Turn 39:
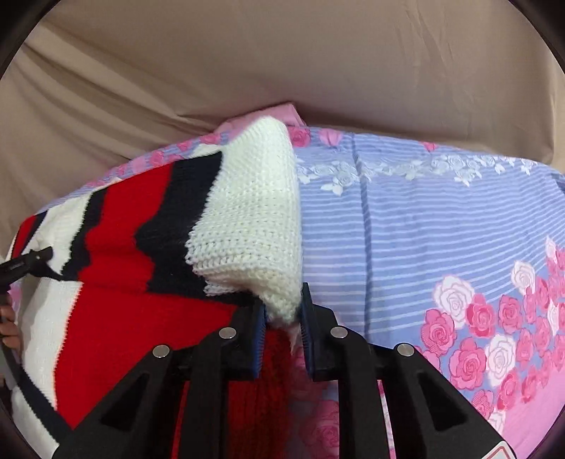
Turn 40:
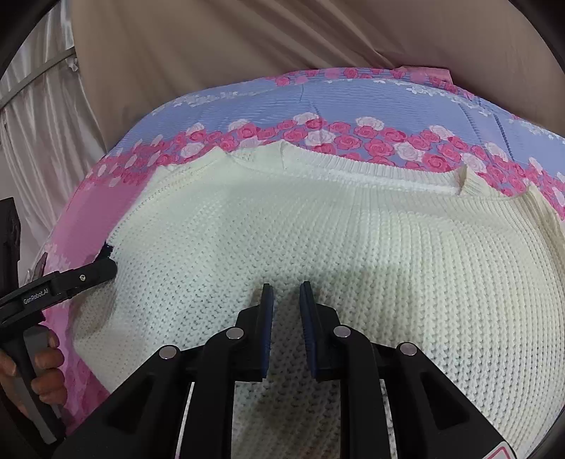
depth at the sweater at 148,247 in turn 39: 14.5 centimetres
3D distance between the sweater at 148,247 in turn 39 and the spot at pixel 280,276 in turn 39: 10.9 centimetres
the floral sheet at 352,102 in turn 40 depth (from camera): 27.1 centimetres
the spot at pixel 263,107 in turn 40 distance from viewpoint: 31.4 centimetres
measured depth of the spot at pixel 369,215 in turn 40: 14.4 centimetres
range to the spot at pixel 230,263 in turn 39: 11.1 centimetres
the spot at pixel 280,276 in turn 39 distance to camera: 10.6 centimetres
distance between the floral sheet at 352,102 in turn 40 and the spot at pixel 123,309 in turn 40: 37.2 centimetres
